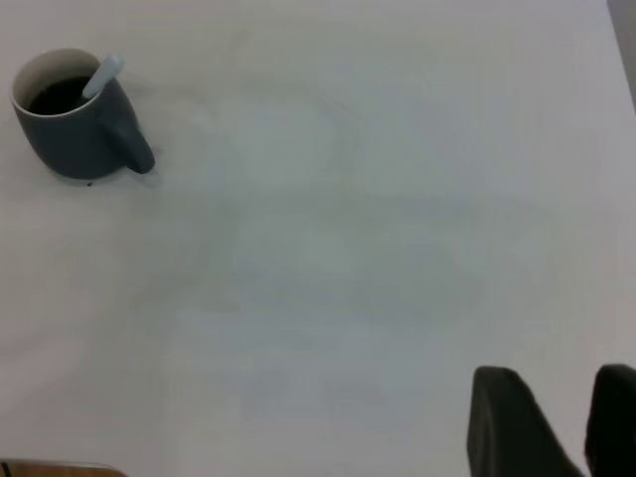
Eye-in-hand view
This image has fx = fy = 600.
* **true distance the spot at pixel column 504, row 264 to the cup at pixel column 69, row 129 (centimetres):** 38.5
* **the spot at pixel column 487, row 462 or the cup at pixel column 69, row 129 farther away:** cup at pixel column 69, row 129
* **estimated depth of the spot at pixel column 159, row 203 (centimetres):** 55.5
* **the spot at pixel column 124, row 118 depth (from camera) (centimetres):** 52.4
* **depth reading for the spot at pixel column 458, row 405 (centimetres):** 47.2
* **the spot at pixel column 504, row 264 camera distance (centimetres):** 53.3
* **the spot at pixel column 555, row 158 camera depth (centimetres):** 59.2
